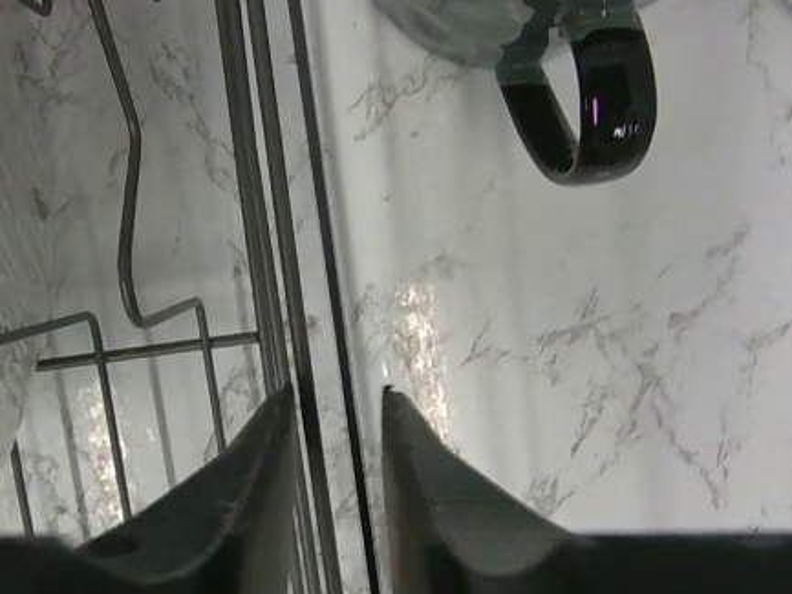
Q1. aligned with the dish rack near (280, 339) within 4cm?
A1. no

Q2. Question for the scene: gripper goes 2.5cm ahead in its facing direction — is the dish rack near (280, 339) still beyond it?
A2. yes

